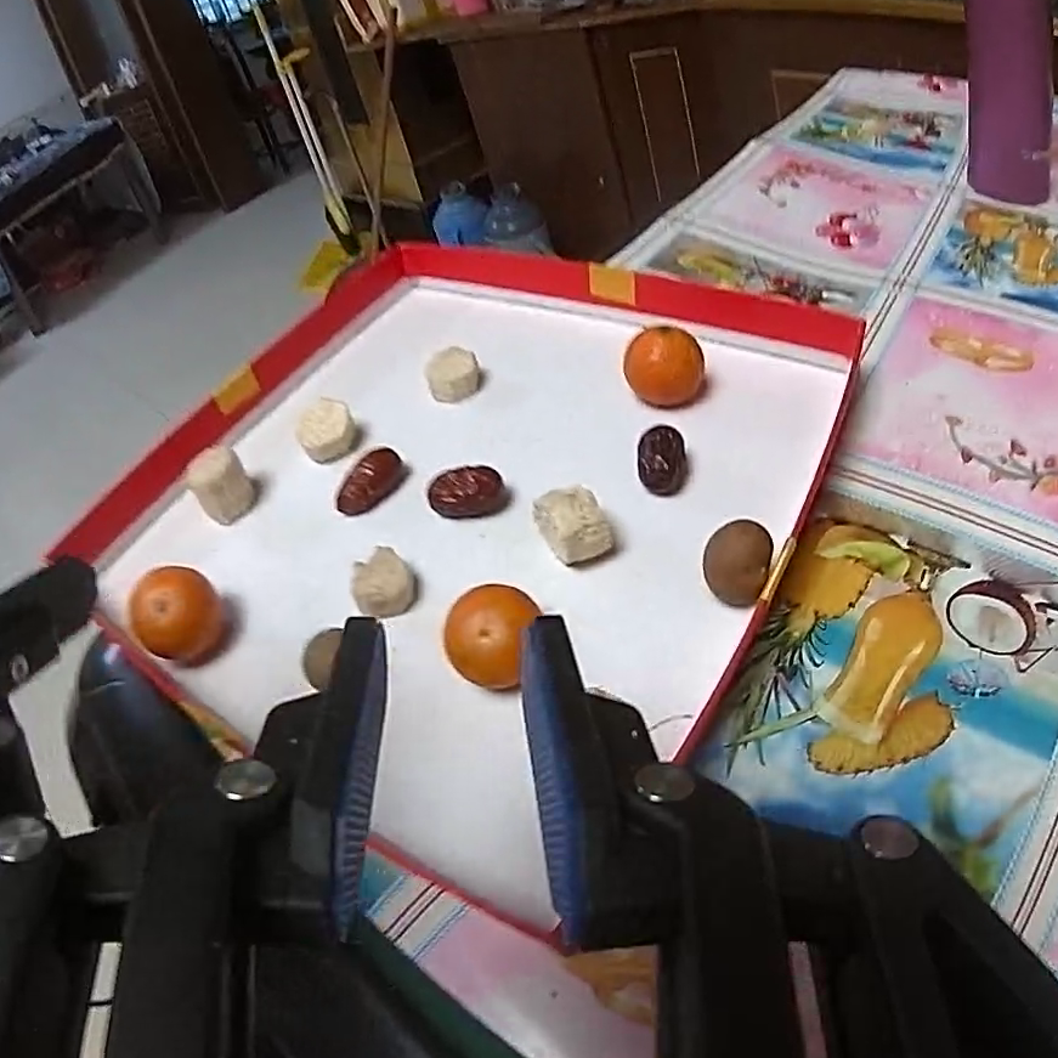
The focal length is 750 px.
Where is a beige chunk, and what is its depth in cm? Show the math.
Position in the image: (224, 490)
Opposite edges: (200, 455), (241, 515)
Span in pixels = sqrt((241 - 200)^2 + (515 - 455)^2) = 73 px
Real span: about 3.1 cm
Depth = focal length * real span / span in pixels = 750 * 3.1 / 73 = 31.8 cm
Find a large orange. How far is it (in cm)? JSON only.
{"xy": [176, 616], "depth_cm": 25.2}
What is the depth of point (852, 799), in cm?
16.8
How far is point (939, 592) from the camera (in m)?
0.206
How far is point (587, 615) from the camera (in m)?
0.237
